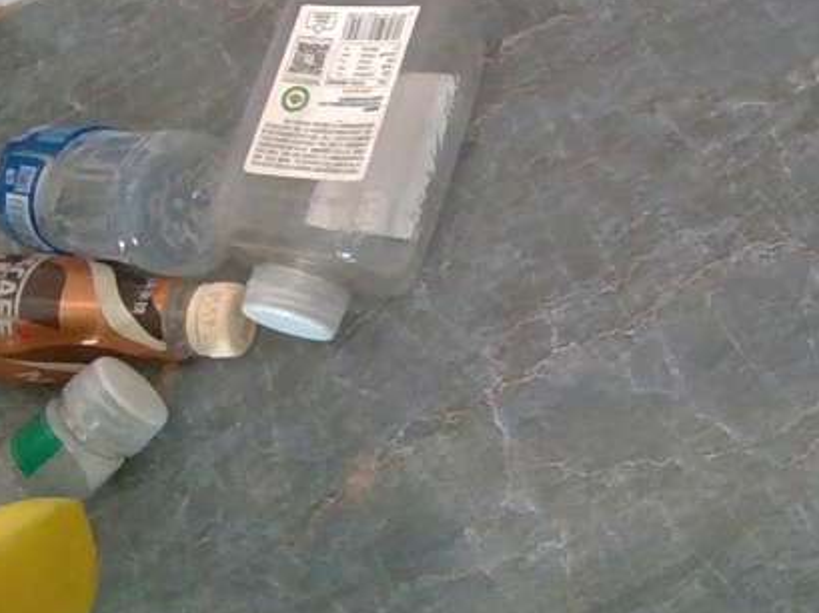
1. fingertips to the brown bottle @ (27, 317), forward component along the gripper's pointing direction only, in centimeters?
Around 21.3 cm forward.
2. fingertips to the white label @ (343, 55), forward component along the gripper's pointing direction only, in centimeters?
Around 26.9 cm forward.
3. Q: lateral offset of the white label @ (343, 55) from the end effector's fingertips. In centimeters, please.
Approximately 5.9 cm left.
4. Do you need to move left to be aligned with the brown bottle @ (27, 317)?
Yes
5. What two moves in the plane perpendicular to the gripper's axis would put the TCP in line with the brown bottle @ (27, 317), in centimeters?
Go 19.2 cm left and 10.1 cm down.
